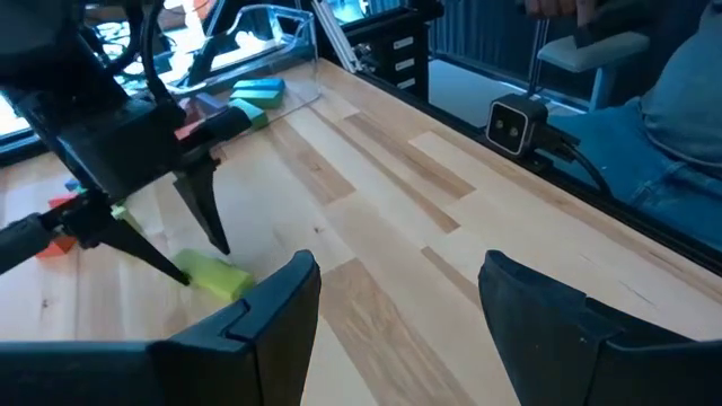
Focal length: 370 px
(1) I'm trying to aim at the green block at (214, 275) — tell me the sideways and up/down shift. [cm]
Solution: left: 12.7 centimetres; down: 9.2 centimetres
(2) Measured only along the gripper's pointing direction, how far away from the fingertips is the green block at (214, 275)? [cm]
Solution: 15.2 centimetres
